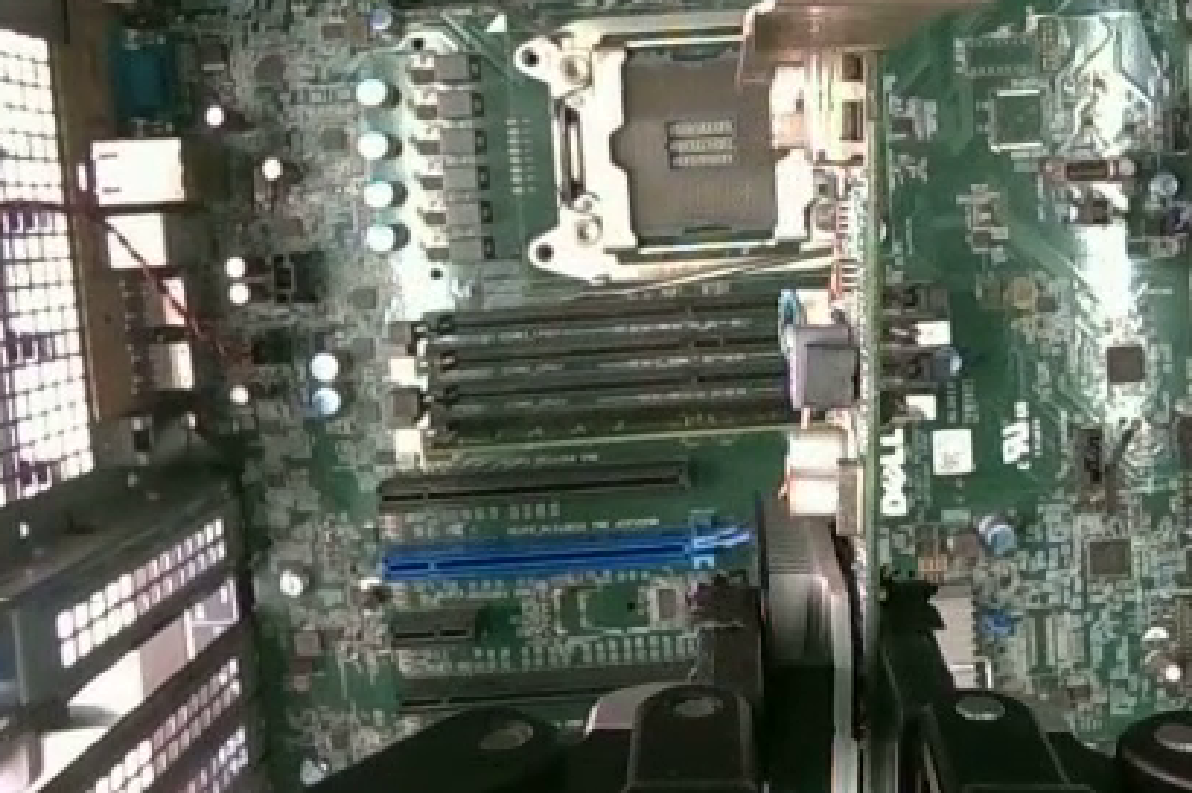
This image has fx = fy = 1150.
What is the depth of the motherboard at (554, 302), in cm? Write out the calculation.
Physical size ≈ 30.3 cm
Opposite edges: (129, 327), (1191, 265)
Apparent size = sqrt((1191 - 129)^2 + (327 - 265)^2) = 1064 px
Depth = focal length * physical size / apparent size = 1150 * 30.3 / 1064 = 32.7 cm
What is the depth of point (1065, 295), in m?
0.337
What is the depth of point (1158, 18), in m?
0.332
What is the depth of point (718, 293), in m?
0.333
